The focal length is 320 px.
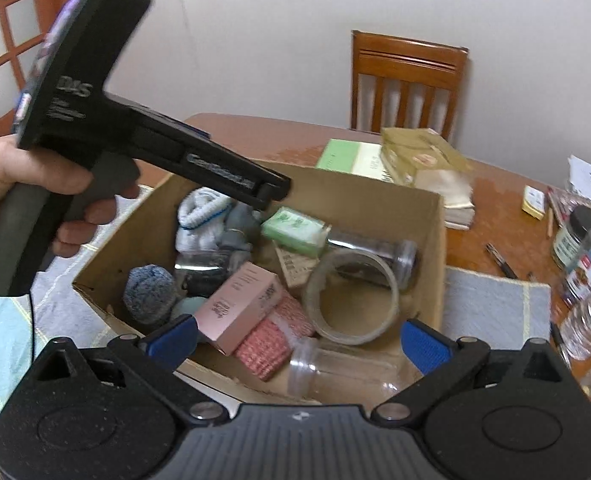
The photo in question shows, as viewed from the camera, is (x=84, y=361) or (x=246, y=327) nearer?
(x=84, y=361)

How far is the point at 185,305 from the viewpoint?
28.4cm

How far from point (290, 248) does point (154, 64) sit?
1507mm

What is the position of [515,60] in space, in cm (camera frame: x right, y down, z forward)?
(69.6, -58.2, 70.4)

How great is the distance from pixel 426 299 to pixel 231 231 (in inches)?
8.77

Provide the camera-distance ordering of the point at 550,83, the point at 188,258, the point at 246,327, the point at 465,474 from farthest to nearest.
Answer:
the point at 550,83 → the point at 188,258 → the point at 246,327 → the point at 465,474

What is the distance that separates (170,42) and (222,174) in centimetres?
146.9

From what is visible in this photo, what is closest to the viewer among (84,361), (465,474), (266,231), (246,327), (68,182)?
(465,474)

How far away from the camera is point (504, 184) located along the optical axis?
465mm

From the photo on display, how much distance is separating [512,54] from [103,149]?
1.109 meters

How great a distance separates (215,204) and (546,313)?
1.347 ft

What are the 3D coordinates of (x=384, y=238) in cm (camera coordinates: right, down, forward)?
(9.8, -0.2, 34.1)

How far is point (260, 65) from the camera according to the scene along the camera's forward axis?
1.137m

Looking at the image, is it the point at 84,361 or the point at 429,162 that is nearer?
the point at 84,361

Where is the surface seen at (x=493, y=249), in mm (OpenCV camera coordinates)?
(257, 11, 353)

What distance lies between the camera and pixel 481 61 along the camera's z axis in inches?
30.40

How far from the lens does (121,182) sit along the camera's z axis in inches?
7.14

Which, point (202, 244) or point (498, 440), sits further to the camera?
point (202, 244)

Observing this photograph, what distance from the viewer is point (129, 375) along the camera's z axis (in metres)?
0.069

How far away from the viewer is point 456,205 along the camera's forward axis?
377mm

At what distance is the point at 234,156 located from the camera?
168mm

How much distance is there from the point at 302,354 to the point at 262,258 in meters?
0.161

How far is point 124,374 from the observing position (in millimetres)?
71
